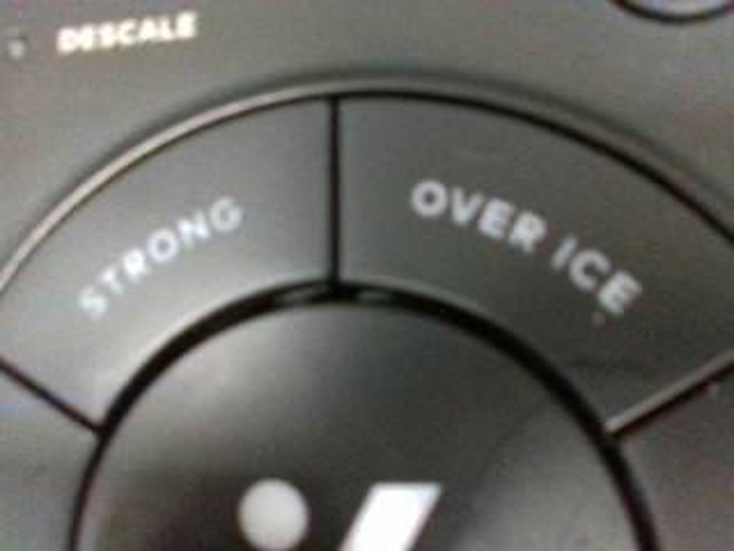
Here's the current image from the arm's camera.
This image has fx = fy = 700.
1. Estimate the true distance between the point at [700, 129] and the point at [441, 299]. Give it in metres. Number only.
0.019
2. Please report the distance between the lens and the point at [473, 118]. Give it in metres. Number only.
0.047
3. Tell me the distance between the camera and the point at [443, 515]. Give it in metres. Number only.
0.046
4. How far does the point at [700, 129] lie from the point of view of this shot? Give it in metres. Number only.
0.044
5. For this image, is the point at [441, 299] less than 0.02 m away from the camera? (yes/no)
no
